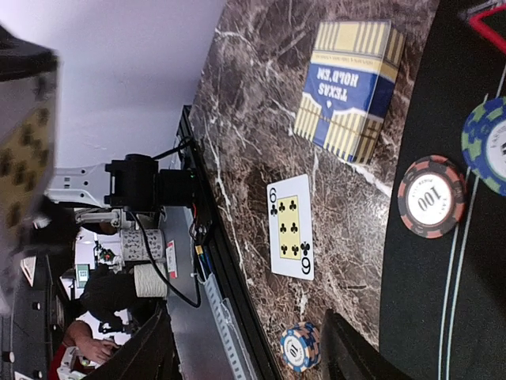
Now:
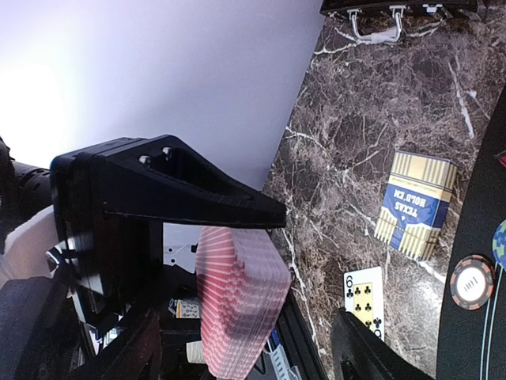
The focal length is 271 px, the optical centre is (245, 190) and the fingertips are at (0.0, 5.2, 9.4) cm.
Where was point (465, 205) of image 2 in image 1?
[417, 85]
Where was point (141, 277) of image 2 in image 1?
out of view
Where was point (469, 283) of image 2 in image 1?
[426, 197]
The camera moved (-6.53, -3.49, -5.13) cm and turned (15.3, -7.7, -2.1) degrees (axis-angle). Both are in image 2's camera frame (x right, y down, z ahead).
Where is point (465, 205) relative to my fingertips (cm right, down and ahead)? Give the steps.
In image 1: (417, 85)
Lens distortion: too large to triangulate
Depth by eye ≈ 17.3 cm
Right of the camera ≈ 18.1 cm
Down from the camera ≈ 1.2 cm
Offset = (right, down, depth) - fingertips = (18.1, 1.2, 17.3) - (0.0, 5.2, 9.4) = (18.1, -4.0, 7.9) cm
Between the fingers? no
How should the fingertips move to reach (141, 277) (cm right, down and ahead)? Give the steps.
In image 1: out of view, so can't triangulate
Depth by eye ≈ 15.4 cm
Right of the camera ≈ -6.4 cm
Down from the camera ≈ 5.4 cm
Offset = (right, down, depth) - fingertips = (-6.4, 5.4, 15.4) - (0.0, 5.2, 9.4) = (-6.4, 0.2, 6.0) cm
Between the fingers? no
